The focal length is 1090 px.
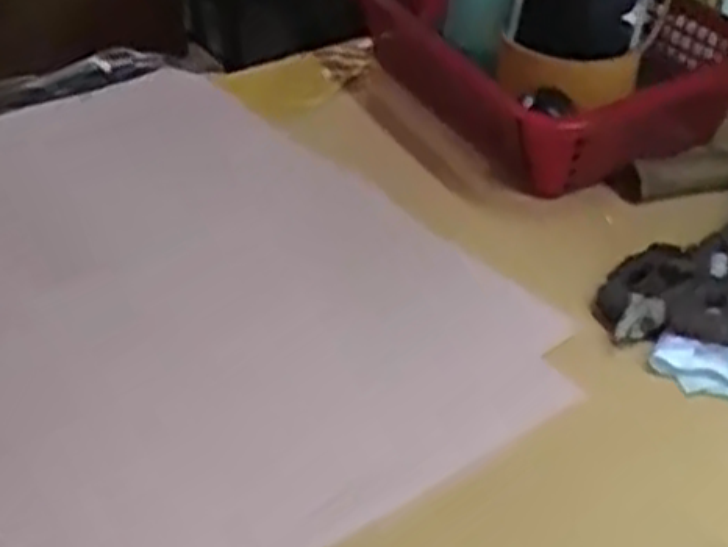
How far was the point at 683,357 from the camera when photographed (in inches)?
21.23

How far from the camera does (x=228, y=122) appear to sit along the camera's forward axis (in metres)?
0.768

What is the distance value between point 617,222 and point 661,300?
0.403ft

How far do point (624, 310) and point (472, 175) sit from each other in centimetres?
22.3

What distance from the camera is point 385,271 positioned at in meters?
0.793

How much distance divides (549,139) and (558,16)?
0.087 meters

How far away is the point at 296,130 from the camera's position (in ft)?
2.528

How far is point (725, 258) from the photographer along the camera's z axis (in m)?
0.592

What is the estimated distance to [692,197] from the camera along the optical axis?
0.637 meters

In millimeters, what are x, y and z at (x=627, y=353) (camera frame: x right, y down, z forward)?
(135, 41, 549)

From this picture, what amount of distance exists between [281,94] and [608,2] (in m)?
0.242

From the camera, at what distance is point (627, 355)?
54.9cm

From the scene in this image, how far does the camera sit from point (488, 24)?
2.233 feet

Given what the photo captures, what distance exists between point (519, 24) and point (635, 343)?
224mm

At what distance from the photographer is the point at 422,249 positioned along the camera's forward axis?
2.547ft

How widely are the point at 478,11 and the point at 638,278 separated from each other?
0.217 m

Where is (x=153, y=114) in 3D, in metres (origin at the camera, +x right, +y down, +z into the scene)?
(-0.138, -0.105, 0.756)

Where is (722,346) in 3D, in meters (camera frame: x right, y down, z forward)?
(0.182, 0.037, 0.539)
